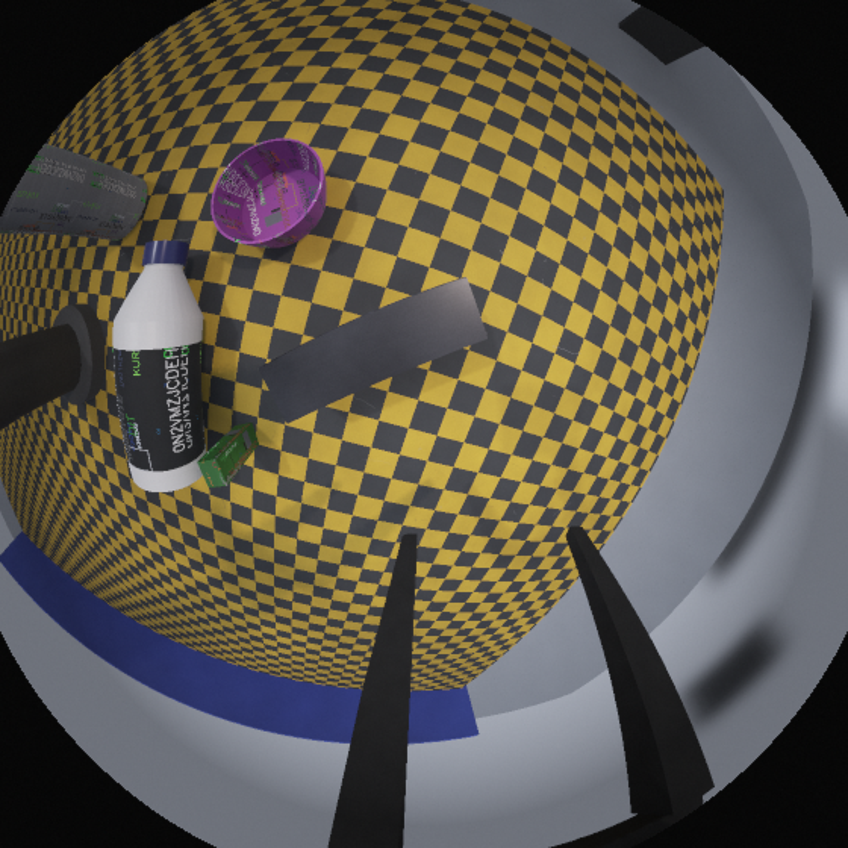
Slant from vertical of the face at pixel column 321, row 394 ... 90 degrees
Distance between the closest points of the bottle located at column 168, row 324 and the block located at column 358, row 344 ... 2.2 inches
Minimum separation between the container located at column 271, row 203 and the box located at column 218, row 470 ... 4.4 inches
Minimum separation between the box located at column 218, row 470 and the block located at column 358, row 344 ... 2.0 inches
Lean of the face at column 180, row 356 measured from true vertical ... 19 degrees
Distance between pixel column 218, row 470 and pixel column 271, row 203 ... 6.3 inches
